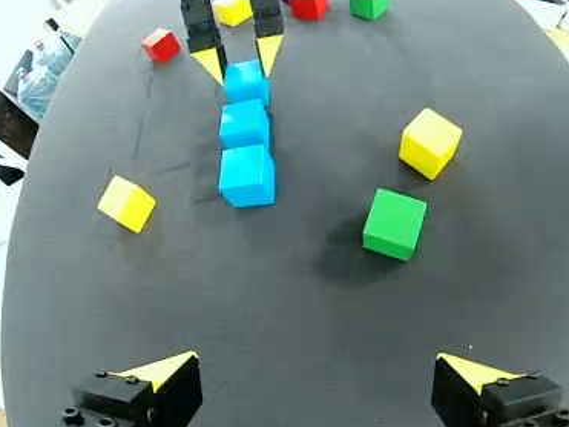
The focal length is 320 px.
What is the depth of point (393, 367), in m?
0.18
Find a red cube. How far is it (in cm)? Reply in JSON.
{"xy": [309, 2], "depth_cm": 26.7}
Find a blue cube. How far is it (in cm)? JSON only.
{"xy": [247, 175], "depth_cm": 19.8}
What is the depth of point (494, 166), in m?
0.21
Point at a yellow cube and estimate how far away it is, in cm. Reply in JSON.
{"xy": [428, 145], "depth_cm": 18.7}
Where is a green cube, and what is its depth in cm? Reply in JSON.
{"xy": [394, 221], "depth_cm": 17.6}
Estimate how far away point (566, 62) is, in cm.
23.6
